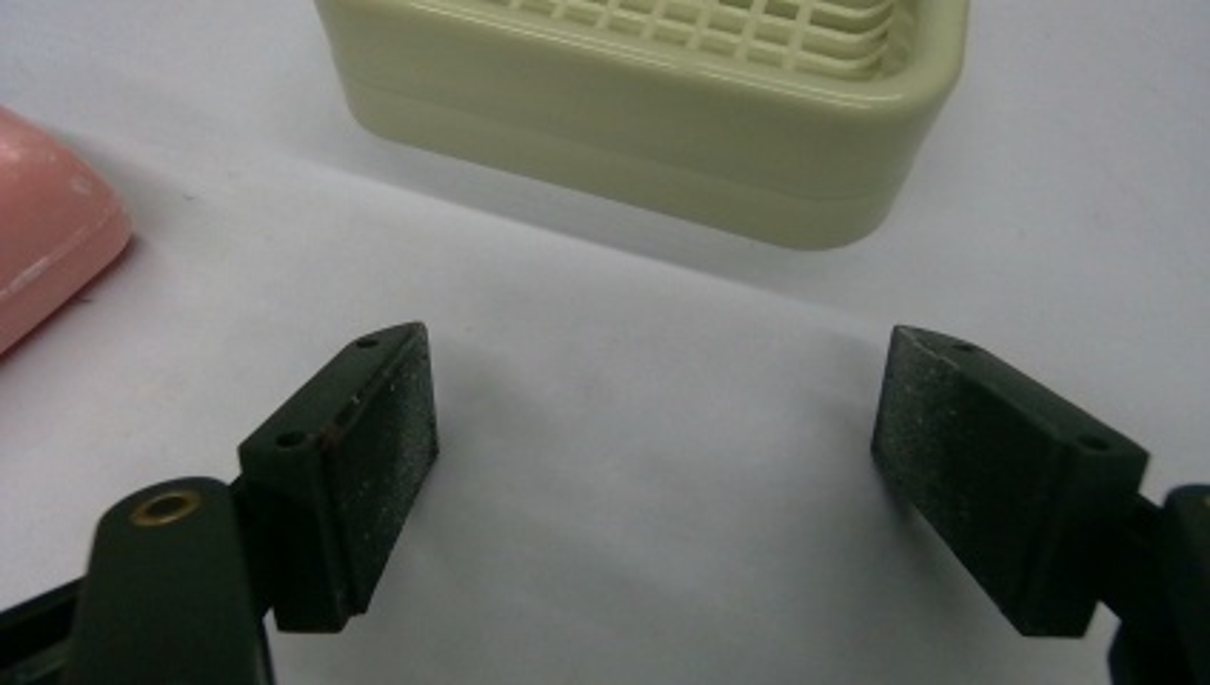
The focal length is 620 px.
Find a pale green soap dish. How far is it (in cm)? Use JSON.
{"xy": [731, 112], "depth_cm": 10.1}
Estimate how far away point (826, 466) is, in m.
0.102
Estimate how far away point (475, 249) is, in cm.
12.2
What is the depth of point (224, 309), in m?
0.115
